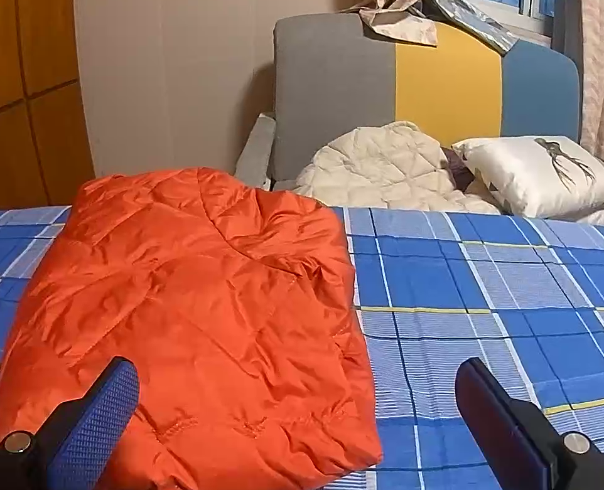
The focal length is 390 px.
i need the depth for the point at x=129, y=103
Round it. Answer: approx. 154 cm
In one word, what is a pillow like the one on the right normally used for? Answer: Sleeping
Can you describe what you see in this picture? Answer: A folded, puffy red-orange quilted item lies on a blue plaid cloth between two gripper fingers, with a grey, yellow and blue headboard, a cream quilted item and a white pillow behind it.
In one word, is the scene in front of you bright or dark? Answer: Bright
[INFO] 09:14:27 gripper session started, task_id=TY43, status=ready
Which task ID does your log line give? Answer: Task ID TY43
